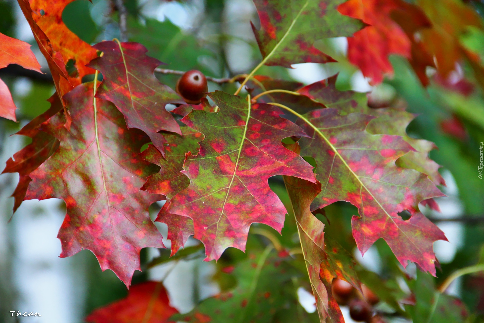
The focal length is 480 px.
width of the brown acorn at column 192, row 86: 0.019 meters
the thin twig at column 208, row 78_width: 0.003 meters
sensor-to-thin twig at column 208, row 78 distance: 0.311 meters
